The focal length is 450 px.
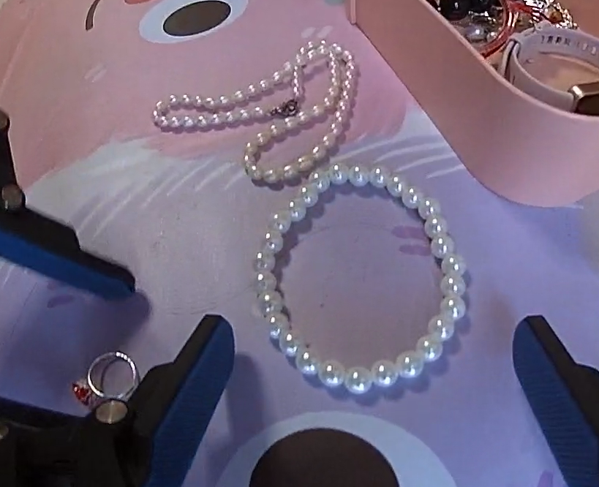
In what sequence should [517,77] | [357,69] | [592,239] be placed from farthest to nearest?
[357,69], [517,77], [592,239]

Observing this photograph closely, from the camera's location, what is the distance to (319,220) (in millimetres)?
151

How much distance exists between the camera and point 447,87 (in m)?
0.146

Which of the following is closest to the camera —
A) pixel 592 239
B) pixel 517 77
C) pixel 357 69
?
pixel 592 239

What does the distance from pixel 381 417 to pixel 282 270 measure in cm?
5.5

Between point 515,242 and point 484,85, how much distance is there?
5.4cm

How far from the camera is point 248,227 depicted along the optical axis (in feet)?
0.502

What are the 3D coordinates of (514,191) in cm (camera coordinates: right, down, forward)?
(7.4, -1.7, 14.1)

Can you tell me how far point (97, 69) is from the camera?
8.58 inches

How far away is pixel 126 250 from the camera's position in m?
0.154

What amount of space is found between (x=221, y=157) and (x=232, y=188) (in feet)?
0.056

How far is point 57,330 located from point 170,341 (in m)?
0.046

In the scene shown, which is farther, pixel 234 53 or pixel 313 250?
pixel 234 53

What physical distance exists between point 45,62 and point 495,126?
260 millimetres

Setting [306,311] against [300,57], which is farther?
[300,57]

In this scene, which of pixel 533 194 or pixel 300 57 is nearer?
pixel 533 194

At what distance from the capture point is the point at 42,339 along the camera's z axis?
13.9 cm

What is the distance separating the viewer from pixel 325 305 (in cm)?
13.5

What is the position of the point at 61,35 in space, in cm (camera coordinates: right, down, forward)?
(-16.9, -13.3, 25.0)

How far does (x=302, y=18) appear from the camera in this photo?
218 mm

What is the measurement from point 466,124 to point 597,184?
0.056 meters

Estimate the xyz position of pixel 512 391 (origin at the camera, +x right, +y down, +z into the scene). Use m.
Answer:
(0.059, 0.044, 0.113)

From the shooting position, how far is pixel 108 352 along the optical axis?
0.134 metres
